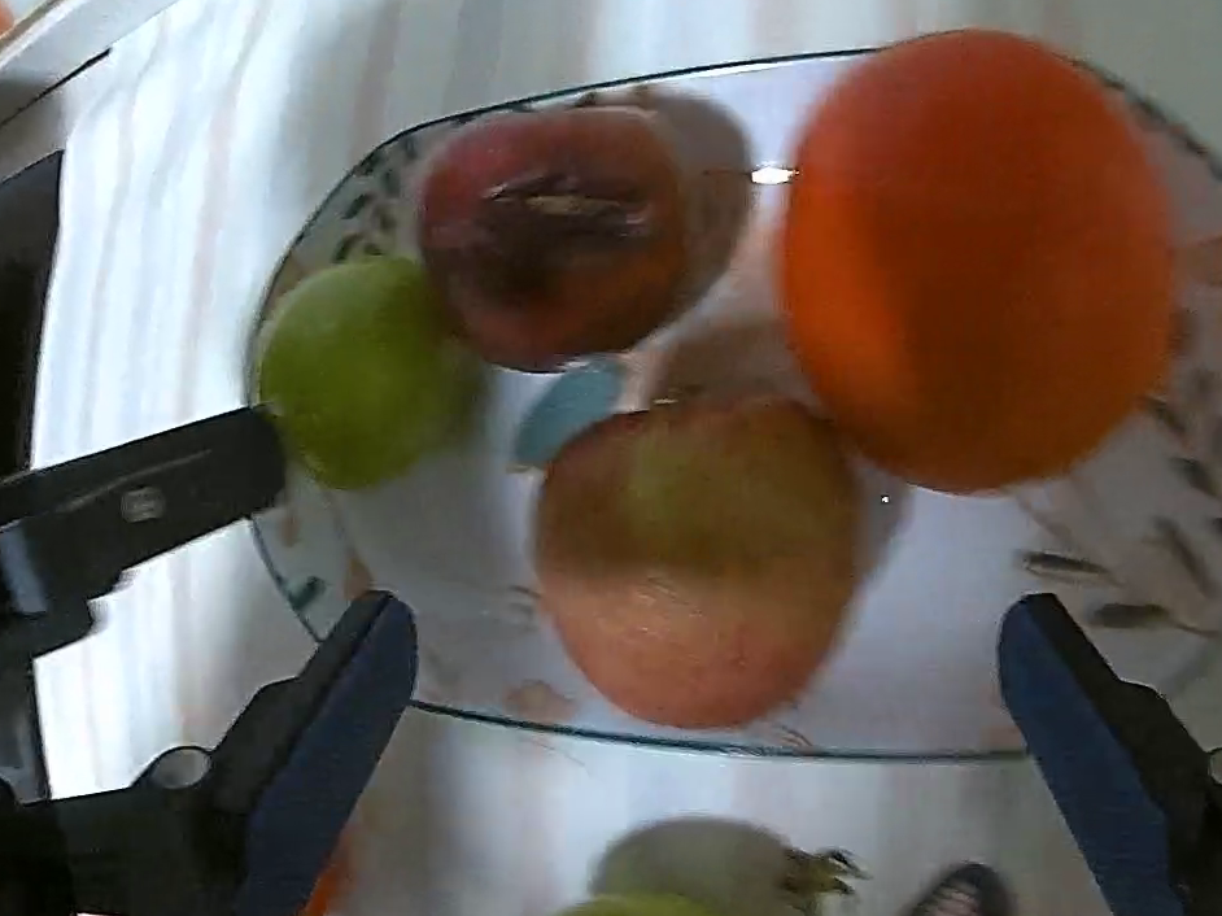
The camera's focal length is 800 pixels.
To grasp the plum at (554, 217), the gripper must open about 0.053 m.
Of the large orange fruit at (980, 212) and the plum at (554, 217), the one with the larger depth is the plum.
